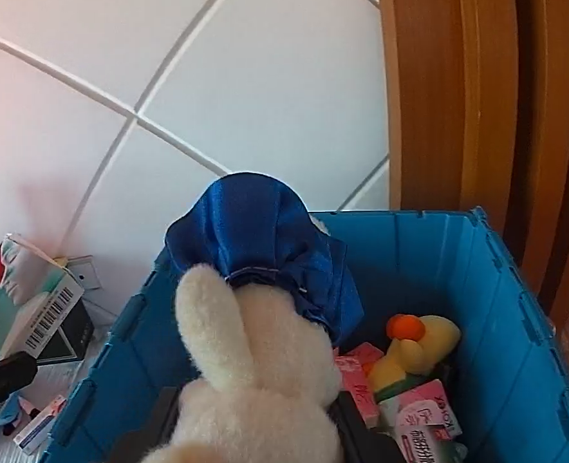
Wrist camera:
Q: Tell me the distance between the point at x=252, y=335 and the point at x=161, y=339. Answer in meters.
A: 0.341
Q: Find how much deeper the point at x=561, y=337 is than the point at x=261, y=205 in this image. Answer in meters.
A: 0.711
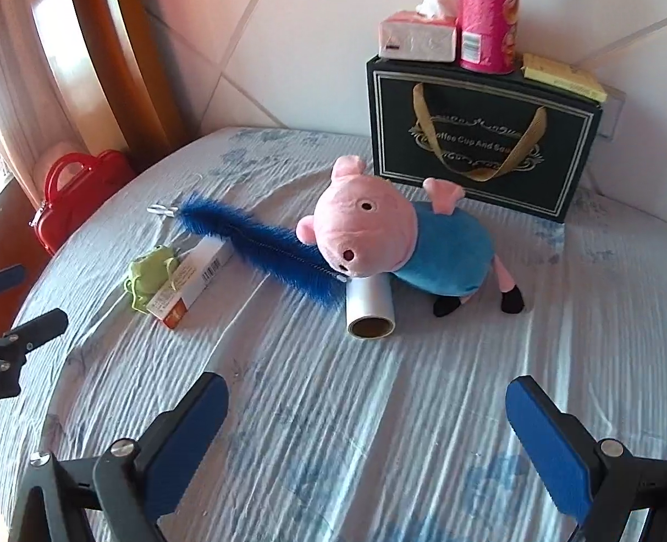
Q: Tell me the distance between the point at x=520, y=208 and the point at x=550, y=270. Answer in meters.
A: 0.104
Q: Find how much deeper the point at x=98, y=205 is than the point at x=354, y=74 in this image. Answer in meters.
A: 0.157
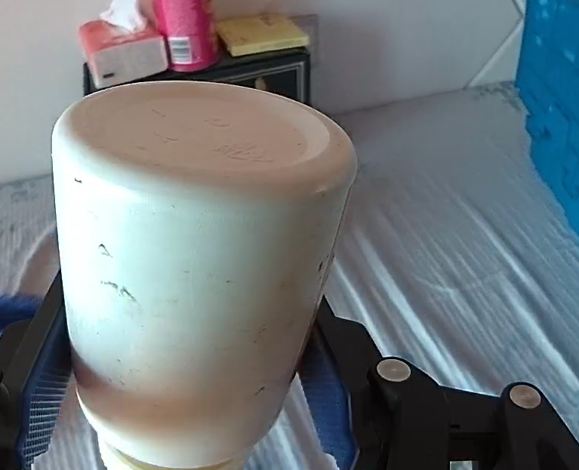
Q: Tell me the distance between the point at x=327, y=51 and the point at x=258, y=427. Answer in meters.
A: 0.673
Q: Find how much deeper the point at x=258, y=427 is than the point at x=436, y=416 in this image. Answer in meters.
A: 0.026
